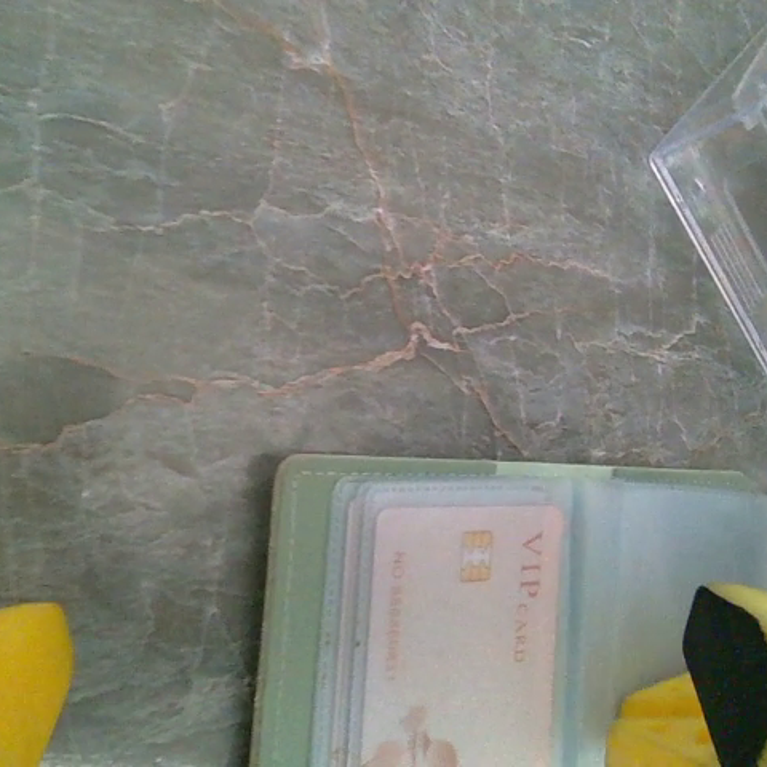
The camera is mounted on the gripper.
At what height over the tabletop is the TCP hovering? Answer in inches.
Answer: Roughly 1.7 in
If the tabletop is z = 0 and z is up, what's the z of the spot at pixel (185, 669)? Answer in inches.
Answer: Roughly 0.0 in
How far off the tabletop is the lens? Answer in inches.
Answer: Roughly 5.0 in
